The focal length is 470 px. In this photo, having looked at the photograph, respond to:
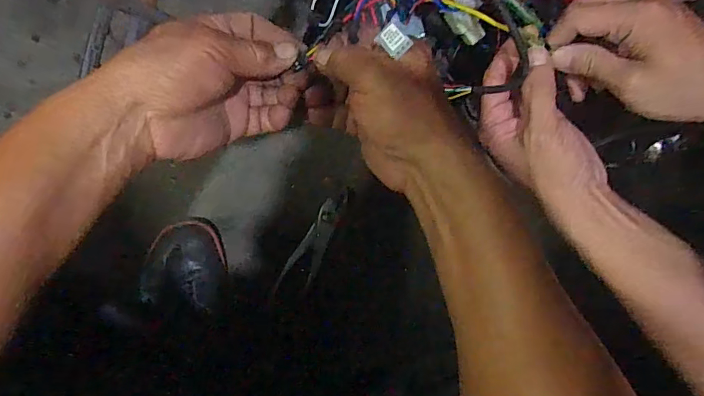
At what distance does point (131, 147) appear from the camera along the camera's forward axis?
0.259 m

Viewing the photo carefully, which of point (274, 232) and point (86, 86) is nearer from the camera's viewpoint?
point (86, 86)

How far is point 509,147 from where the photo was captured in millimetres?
323

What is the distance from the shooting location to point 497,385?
245 millimetres

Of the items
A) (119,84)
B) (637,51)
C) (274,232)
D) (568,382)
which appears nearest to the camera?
(568,382)

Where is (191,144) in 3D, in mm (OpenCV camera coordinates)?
(-97, -32, 283)

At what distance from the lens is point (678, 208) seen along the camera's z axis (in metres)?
0.450

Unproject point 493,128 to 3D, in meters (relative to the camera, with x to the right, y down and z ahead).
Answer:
(0.100, -0.049, 0.332)

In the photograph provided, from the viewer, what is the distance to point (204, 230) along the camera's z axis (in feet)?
1.853

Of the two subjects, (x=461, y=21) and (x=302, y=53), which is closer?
(x=302, y=53)

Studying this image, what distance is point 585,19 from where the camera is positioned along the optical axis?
0.297 meters

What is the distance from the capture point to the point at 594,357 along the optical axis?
0.234 meters

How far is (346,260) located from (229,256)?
14.9 cm

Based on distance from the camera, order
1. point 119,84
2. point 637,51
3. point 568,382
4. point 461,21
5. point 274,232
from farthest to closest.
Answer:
point 274,232 > point 461,21 > point 637,51 > point 119,84 > point 568,382

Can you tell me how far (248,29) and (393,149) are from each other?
12.8 cm

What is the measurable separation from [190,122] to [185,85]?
0.025 meters

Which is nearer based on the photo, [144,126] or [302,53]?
[144,126]

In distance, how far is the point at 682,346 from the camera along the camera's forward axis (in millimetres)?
315

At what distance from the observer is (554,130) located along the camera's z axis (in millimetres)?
304

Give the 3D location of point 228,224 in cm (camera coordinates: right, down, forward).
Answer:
(-15.8, 3.4, 60.1)

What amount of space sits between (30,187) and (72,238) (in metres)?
0.033

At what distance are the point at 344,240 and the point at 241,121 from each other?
0.314m

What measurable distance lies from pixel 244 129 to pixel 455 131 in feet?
0.471
